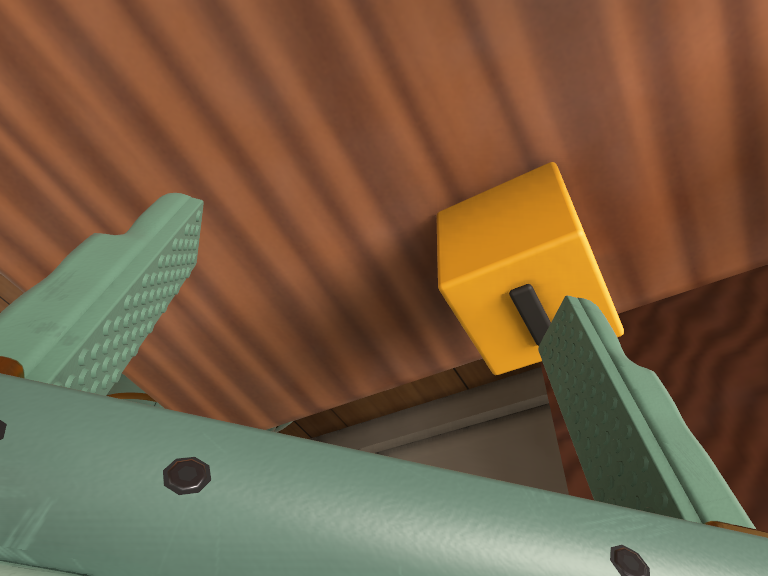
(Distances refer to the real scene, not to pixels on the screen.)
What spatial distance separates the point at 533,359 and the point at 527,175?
0.069 metres

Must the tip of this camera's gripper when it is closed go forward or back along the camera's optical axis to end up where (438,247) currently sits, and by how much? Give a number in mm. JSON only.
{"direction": "forward", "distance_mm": 50}

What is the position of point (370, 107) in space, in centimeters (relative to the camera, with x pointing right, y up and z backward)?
(-0.5, 6.5, -19.8)

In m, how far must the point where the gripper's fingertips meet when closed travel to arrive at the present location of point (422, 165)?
0.075

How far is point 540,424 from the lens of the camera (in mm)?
1338

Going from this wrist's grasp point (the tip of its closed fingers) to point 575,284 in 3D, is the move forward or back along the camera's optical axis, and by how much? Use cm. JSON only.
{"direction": "forward", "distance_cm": 2.7}

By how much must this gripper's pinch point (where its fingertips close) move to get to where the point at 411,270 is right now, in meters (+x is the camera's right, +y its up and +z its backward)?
(0.013, 0.005, -0.090)

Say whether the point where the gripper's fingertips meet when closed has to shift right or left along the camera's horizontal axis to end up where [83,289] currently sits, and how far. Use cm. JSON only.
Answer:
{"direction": "left", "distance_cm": 5.3}

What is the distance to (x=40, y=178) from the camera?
0.225 metres

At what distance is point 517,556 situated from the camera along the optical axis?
0.195ft

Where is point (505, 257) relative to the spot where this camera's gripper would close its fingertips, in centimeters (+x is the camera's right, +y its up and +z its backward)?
(4.0, 0.7, -2.5)

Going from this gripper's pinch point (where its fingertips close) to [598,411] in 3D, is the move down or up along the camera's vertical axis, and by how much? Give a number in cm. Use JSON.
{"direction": "down", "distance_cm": 3.0}

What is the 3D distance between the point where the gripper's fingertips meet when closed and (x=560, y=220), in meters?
0.065

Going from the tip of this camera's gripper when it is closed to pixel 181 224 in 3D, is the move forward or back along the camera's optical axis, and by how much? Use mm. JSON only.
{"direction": "back", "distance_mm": 25}

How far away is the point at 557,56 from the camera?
18.3 cm

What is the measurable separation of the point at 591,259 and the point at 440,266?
50mm

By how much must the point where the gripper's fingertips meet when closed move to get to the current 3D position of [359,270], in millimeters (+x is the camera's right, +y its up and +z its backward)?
(-11, 5, -92)

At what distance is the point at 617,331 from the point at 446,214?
77mm

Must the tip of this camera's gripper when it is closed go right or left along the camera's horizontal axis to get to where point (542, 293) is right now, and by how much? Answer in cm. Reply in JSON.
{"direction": "right", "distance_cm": 5.4}

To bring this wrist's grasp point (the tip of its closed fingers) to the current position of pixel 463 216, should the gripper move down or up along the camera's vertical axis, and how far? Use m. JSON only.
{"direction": "up", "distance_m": 0.025}
